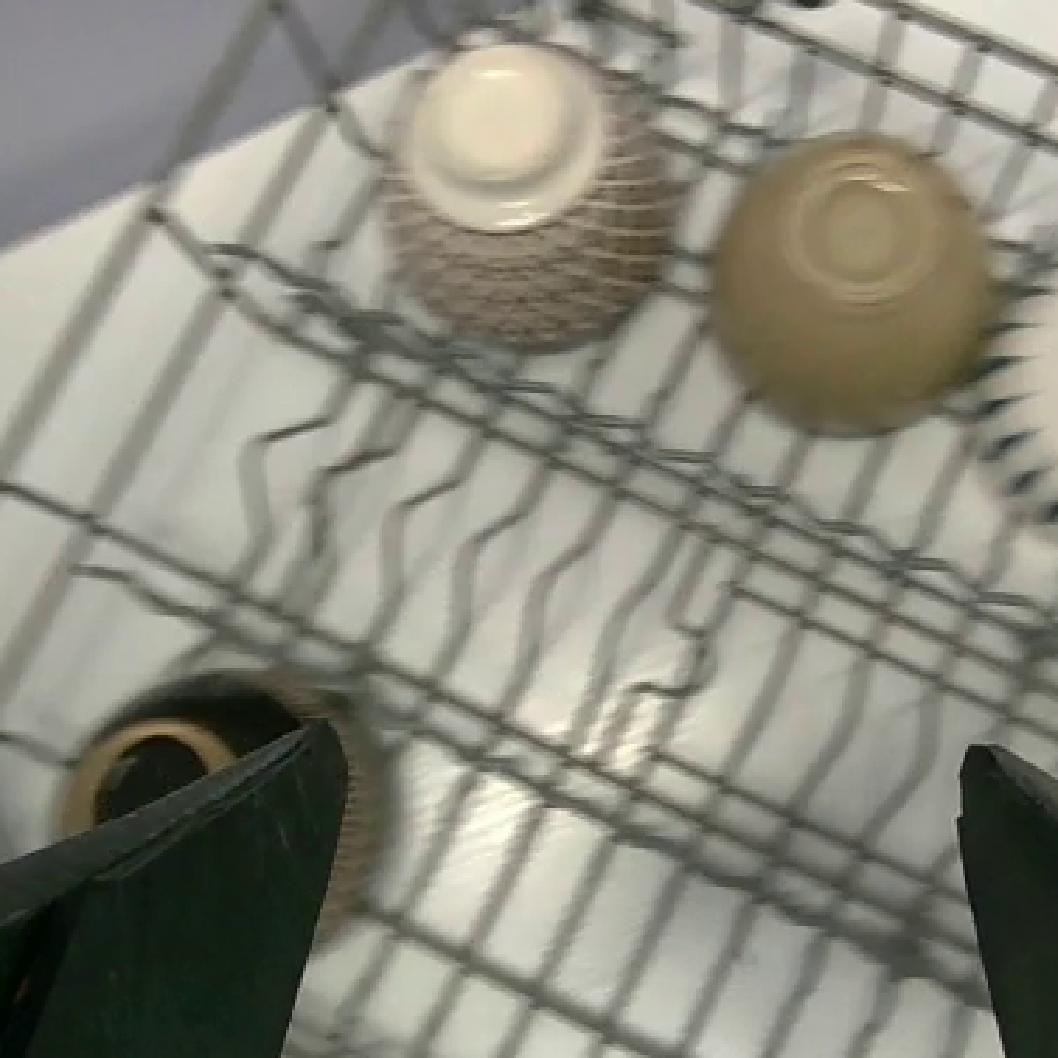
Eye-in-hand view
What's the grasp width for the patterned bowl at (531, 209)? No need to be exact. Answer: Roughly 4 in.
